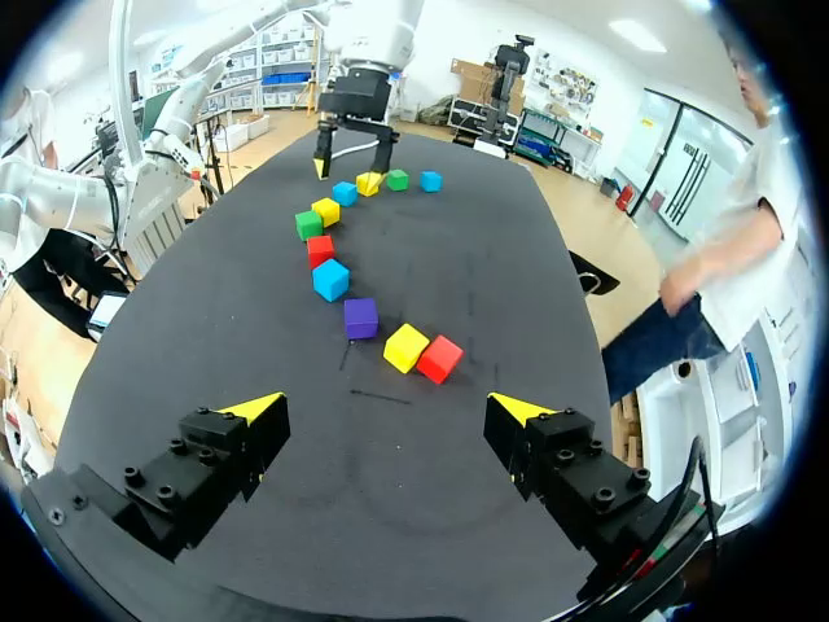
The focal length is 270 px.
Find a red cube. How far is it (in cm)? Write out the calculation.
Position in the image: (435, 363)
Edges: (426, 376), (452, 342)
Size in the image = sqrt((452 - 426)^2 + (376 - 342)^2) = 43 px
Real size: about 4.2 cm
Depth = focal length * real size / size in the image = 270 * 4.2 / 43 = 26.4 cm
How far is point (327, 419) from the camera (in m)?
0.224
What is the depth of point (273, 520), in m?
0.155
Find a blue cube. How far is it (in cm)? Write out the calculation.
Position in the image: (329, 275)
Edges: (318, 292), (343, 266)
Size in the image = sqrt((343 - 318)^2 + (292 - 266)^2) = 36 px
Real size: about 4.1 cm
Depth = focal length * real size / size in the image = 270 * 4.1 / 36 = 30.8 cm
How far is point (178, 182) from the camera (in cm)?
49.6
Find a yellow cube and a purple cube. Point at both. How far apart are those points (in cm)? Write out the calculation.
Yellow cube: pixel (404, 346), depth: about 24.9 cm
Purple cube: pixel (360, 310), depth: about 26.7 cm
Gap in the image plane: about 5.4 cm
Depth gap = 26.7 - 24.9 = 1.8 cm
Straight-line distance = sqrt(gap in the image plane^2 + depth gap^2) = sqrt(5.4^2 + 1.8^2) = 5.7 cm
